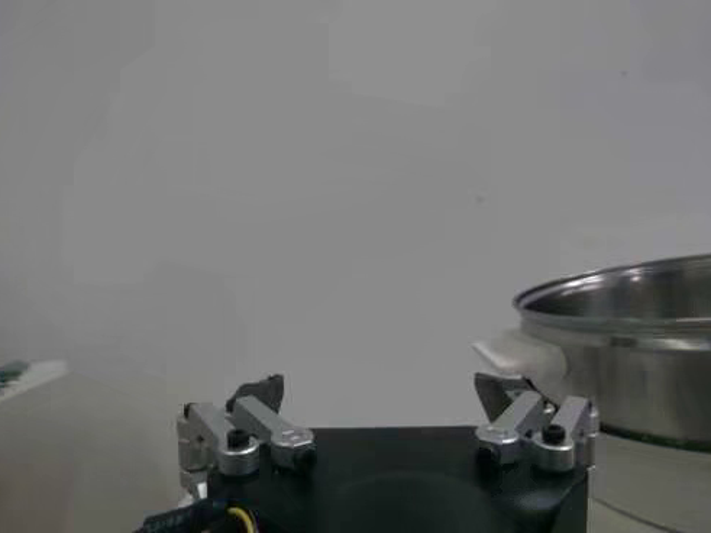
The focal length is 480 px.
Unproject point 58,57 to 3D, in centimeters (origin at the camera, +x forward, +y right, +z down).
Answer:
(70.0, -43.8, -30.8)

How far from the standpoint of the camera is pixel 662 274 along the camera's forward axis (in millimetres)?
476

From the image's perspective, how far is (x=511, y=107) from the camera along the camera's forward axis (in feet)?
2.185

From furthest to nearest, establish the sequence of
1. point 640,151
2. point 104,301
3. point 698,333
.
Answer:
1. point 104,301
2. point 640,151
3. point 698,333

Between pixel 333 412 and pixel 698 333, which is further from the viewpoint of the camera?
pixel 333 412

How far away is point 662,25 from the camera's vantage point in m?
0.647

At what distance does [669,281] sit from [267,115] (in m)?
0.538

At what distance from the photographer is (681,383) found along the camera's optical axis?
26.0 cm

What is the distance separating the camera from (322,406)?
0.695 meters

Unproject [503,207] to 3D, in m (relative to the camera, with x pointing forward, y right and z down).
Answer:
(0.672, 0.207, -0.082)

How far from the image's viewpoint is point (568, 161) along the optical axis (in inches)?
26.15

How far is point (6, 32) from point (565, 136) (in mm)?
827

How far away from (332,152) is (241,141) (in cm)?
13.3

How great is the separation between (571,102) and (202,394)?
0.671m

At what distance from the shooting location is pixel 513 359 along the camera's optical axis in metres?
0.338

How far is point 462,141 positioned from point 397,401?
15.04 inches

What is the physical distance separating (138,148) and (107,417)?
1.325ft

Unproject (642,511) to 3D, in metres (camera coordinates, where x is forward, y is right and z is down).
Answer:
(0.290, 0.177, 0.151)

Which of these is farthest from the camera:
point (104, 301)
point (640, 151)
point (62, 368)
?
point (104, 301)

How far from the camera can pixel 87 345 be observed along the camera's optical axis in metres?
0.708

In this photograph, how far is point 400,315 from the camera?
686mm

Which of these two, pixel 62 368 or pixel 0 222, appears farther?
pixel 0 222
